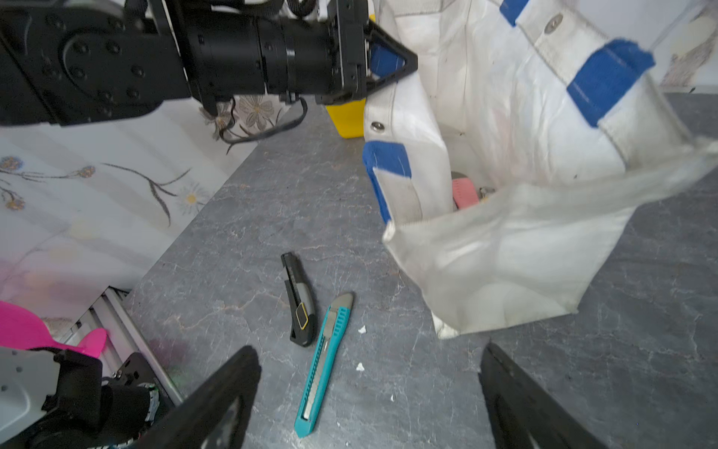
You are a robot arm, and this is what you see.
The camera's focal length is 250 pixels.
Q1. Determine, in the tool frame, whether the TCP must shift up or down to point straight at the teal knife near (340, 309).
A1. down

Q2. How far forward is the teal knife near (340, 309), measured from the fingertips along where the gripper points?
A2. 0.200 m

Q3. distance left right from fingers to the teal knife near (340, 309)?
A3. left 0.034 m

